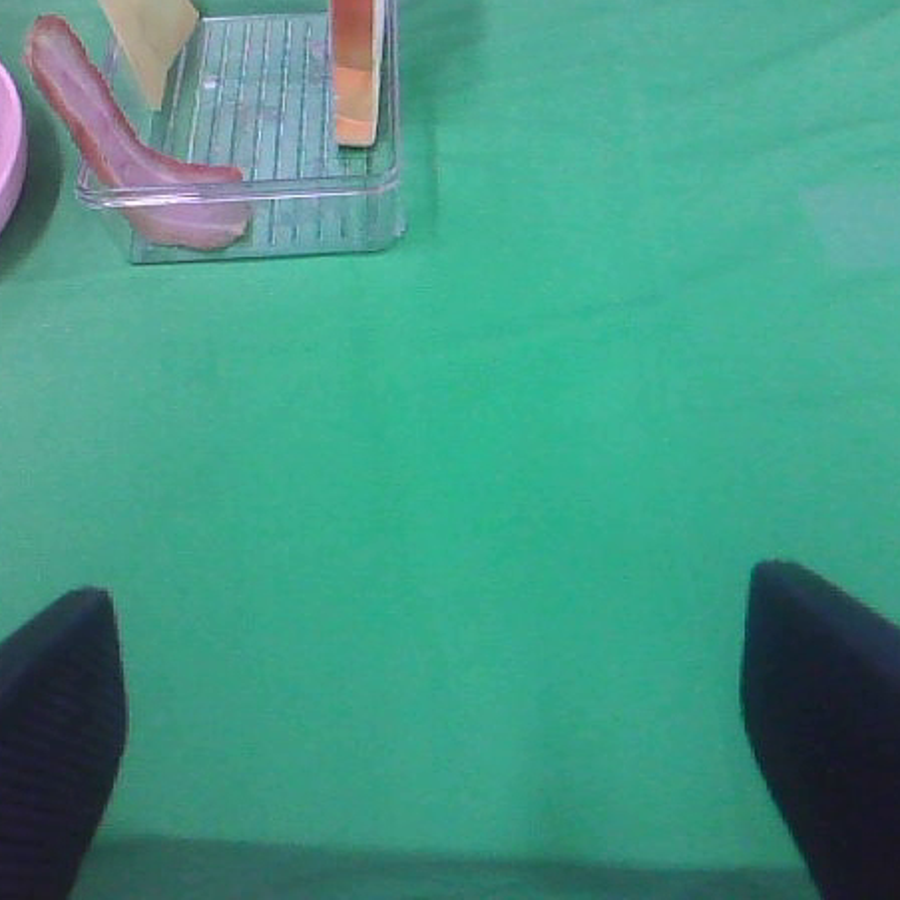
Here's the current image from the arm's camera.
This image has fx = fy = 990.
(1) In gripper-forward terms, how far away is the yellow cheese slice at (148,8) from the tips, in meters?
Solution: 0.411 m from the fingertips.
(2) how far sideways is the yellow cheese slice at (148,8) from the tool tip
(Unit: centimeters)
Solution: Just about 11.8 cm to the left.
